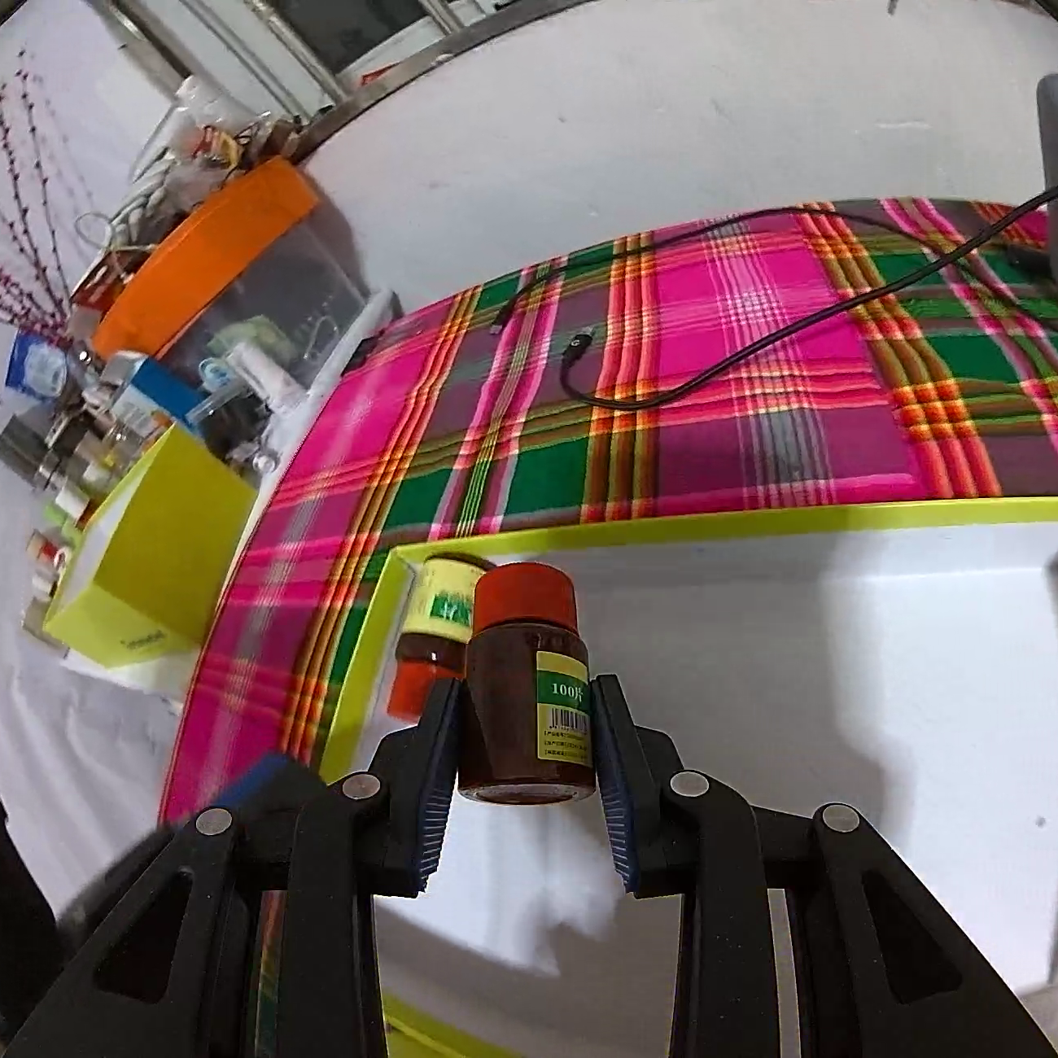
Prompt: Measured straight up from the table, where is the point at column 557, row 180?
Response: About 0.024 m.

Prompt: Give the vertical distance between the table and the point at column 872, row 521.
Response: About 0.028 m.

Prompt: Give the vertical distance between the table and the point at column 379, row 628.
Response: About 0.029 m.

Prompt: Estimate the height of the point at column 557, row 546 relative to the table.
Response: About 0.028 m.

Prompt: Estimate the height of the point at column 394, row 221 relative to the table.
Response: About 0.064 m.

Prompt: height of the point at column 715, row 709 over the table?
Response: About 0.000 m.

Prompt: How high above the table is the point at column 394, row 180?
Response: About 0.108 m.

